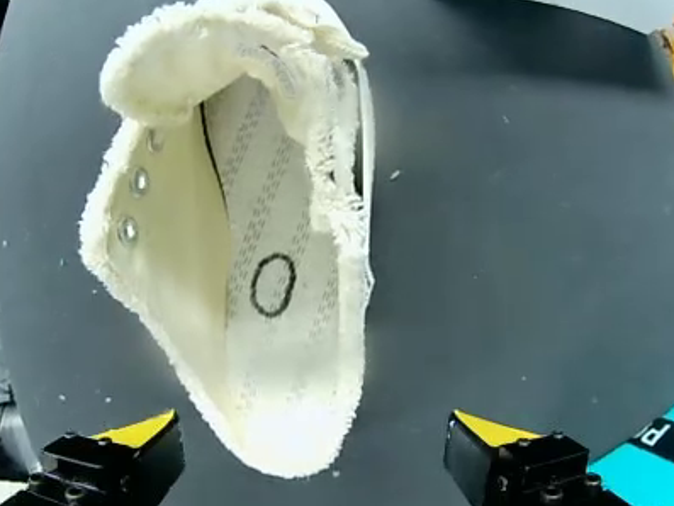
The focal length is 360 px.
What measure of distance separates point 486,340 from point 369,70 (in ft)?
0.582

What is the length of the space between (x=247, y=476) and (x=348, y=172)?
19.2 centimetres

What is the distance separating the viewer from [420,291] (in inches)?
7.77

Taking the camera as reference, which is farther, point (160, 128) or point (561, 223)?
point (561, 223)

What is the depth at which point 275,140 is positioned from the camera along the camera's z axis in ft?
0.607

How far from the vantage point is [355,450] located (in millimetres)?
192

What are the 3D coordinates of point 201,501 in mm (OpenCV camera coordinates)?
(-90, 163, 183)

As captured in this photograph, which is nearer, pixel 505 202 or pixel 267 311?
pixel 267 311

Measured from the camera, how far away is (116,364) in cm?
18.4

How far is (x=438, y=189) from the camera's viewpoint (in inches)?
7.87

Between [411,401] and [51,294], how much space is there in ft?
0.798

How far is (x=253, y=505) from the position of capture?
7.30 inches

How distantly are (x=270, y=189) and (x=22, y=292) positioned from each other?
0.195 m

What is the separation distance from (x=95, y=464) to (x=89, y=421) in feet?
0.595

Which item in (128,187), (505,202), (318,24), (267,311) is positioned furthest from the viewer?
(505,202)

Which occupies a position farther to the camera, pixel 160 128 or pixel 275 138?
pixel 275 138

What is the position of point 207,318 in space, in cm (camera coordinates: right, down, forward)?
(-5.8, 2.9, 15.3)

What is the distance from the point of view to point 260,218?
7.18 inches

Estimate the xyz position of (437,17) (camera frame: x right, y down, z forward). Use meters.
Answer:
(0.071, -0.165, 0.204)

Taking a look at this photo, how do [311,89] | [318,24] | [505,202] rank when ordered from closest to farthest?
[311,89] < [318,24] < [505,202]

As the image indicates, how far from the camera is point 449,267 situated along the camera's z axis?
0.199m

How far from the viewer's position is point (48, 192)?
0.606ft

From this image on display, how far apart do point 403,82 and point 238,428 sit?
0.699ft
